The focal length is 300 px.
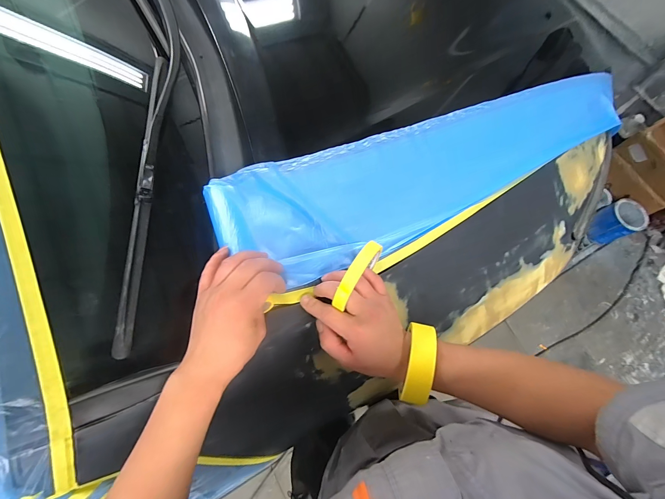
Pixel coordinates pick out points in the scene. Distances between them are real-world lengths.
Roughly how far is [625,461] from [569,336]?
141.2cm

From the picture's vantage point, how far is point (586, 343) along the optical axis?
4.469ft

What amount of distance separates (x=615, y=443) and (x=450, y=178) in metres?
0.377

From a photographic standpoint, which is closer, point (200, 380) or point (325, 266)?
point (200, 380)

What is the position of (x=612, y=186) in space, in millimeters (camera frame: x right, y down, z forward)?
(1293, -293, 1368)

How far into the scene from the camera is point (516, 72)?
45.73 inches

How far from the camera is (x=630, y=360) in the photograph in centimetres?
131.2

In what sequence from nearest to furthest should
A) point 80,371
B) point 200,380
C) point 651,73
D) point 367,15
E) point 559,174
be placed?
point 200,380
point 80,371
point 559,174
point 651,73
point 367,15

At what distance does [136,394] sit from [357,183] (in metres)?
0.375

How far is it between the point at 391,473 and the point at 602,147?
2.641 ft

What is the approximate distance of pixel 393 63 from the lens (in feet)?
7.176

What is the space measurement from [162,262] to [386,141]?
38.5cm

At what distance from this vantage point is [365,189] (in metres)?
0.447

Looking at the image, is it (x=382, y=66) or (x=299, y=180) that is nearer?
(x=299, y=180)

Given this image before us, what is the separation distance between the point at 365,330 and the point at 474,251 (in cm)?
28.6

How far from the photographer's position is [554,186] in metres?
0.572

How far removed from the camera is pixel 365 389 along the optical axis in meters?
0.465

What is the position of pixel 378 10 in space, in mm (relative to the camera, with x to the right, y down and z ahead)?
(318, -1653, 2049)

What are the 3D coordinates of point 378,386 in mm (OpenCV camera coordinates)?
(72, 213, 462)

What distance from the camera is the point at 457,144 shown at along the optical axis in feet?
1.691

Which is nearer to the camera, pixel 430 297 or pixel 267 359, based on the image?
pixel 267 359

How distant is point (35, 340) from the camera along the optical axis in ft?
0.959

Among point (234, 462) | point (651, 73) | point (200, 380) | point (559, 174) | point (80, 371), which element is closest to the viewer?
point (200, 380)
